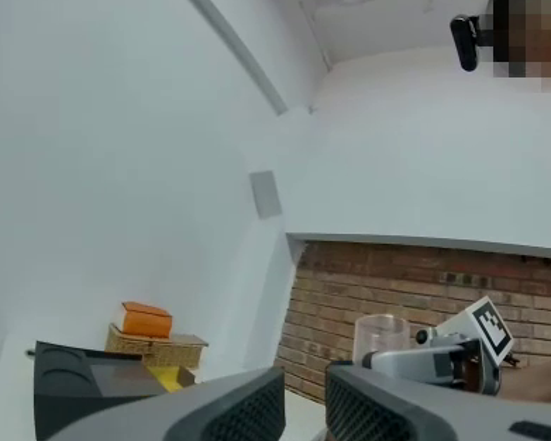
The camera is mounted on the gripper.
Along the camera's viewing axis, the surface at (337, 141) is 114 cm out.
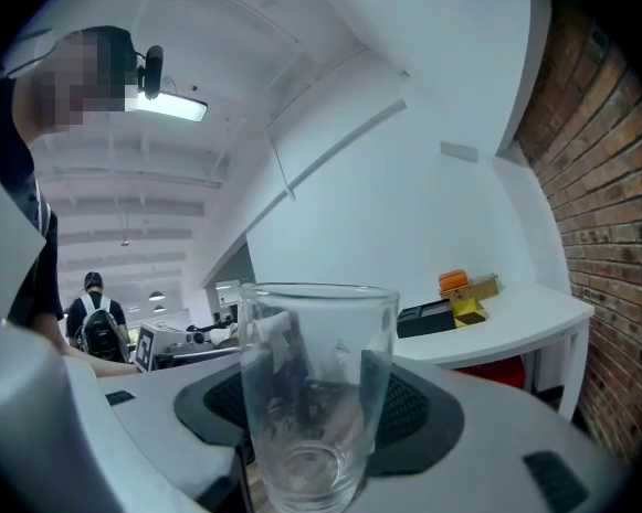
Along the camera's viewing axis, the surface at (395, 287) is 104 cm out.
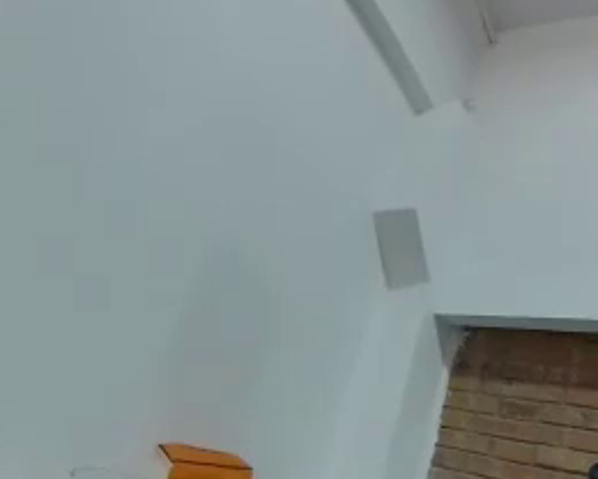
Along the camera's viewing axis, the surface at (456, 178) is 105 cm out.
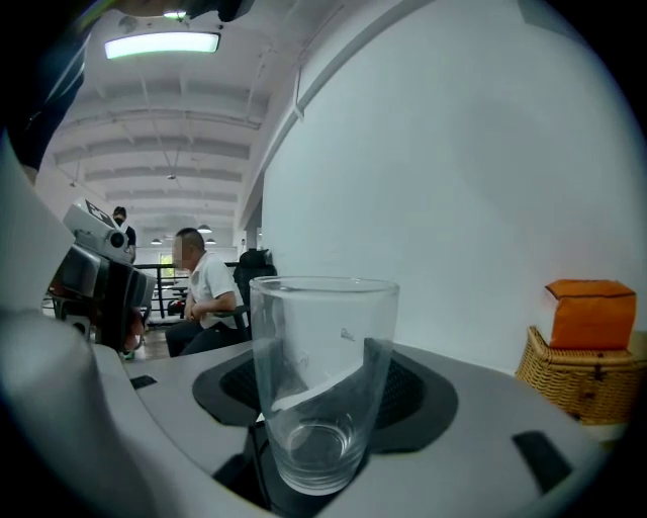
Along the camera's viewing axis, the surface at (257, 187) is 202 cm out.
